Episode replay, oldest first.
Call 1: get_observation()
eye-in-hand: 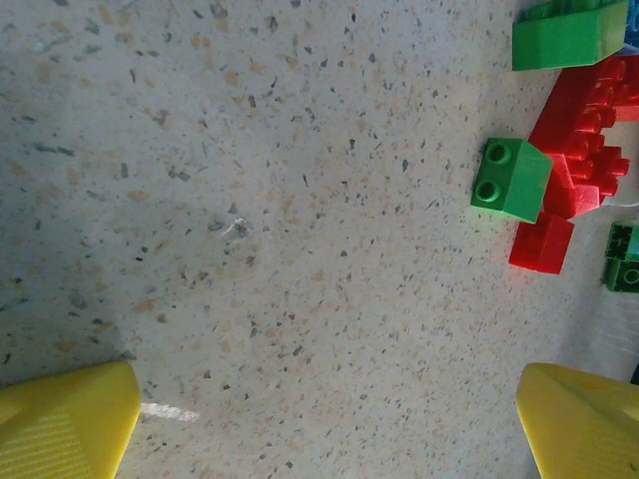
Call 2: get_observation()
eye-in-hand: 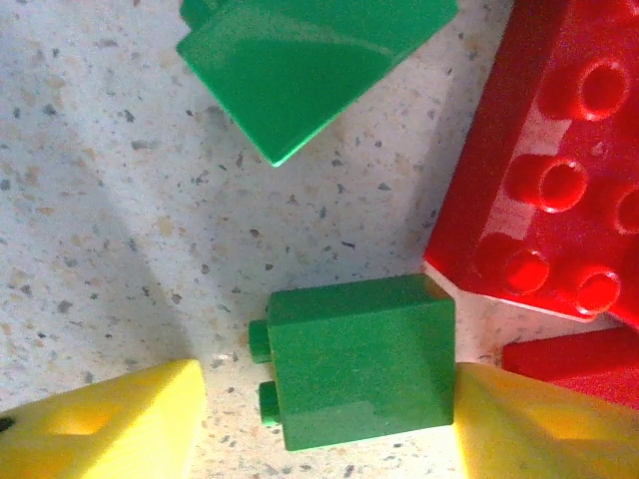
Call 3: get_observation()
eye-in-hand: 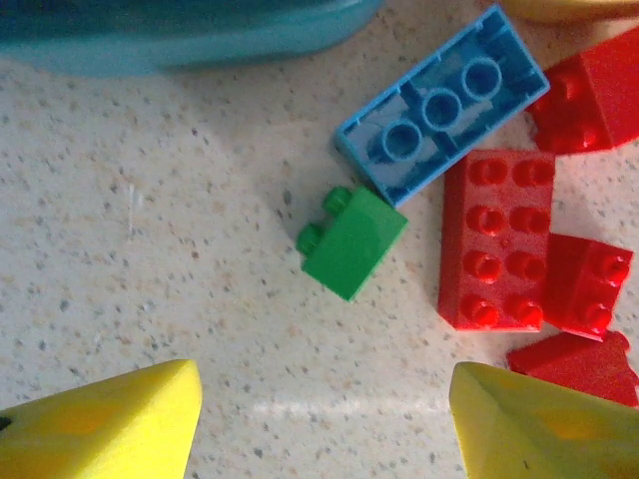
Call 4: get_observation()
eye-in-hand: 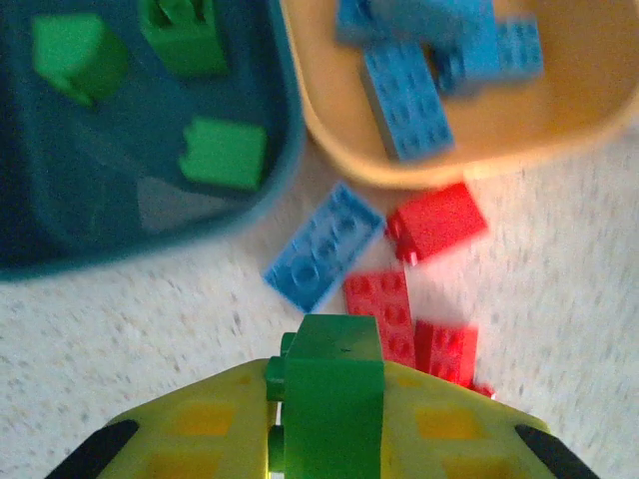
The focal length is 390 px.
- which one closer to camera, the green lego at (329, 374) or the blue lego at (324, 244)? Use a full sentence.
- Measured from the camera, the closer of the green lego at (329, 374) and the blue lego at (324, 244) is the green lego.
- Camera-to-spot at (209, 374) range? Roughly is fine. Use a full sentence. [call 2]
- The camera's distance to the spot at (209, 374) comes out to 9 cm.
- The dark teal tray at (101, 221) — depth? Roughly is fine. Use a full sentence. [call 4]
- The estimated depth of the dark teal tray at (101, 221) from the camera is 21 cm.
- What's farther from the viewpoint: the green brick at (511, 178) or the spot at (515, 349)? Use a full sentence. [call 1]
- For the green brick at (511, 178) versus the spot at (515, 349), the deeper object is the spot at (515, 349).
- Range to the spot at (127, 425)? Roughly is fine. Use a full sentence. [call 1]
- The distance from the camera to the spot at (127, 425) is 9 cm.
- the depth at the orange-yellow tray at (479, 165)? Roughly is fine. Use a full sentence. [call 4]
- The scene depth at the orange-yellow tray at (479, 165) is 16 cm.
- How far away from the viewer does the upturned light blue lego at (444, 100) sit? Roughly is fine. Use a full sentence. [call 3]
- From where the picture was taken, the upturned light blue lego at (444, 100) is about 12 cm away.
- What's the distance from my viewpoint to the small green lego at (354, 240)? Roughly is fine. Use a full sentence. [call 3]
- Measured from the camera, the small green lego at (354, 240) is 12 cm away.
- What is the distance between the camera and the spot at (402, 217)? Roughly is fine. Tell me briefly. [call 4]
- The spot at (402, 217) sits 19 cm from the camera.
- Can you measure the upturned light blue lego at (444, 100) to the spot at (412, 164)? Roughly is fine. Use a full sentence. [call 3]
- A string stretched from the upturned light blue lego at (444, 100) to the spot at (412, 164) would measure 2 cm.
